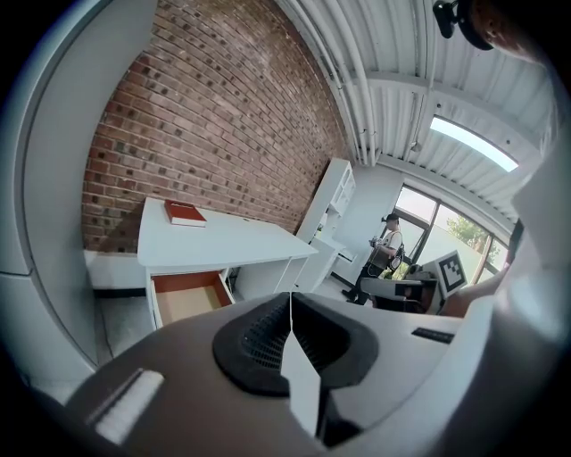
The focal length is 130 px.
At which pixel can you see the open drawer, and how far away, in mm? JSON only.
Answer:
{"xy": [186, 299], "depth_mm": 451}

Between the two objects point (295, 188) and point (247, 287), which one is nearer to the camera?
point (247, 287)

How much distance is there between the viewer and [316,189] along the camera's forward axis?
200.0cm

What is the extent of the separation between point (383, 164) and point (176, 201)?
352.9cm

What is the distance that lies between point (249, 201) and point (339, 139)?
1.806m

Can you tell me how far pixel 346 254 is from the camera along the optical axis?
2031 mm

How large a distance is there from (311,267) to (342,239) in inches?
51.83

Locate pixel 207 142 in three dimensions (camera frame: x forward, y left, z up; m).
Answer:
(0.701, 0.516, 0.536)

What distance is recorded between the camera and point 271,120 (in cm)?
94.6

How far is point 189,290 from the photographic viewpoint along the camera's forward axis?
493 millimetres

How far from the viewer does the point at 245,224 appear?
1.023 meters

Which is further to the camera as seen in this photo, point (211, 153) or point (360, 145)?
point (360, 145)

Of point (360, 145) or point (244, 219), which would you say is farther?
point (360, 145)

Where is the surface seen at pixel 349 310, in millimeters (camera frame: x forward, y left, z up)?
(70, -37, -51)

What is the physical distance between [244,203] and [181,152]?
0.636 metres

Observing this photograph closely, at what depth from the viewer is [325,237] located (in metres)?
2.173

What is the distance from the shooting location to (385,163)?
94.72 inches

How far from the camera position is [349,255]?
6.656 ft
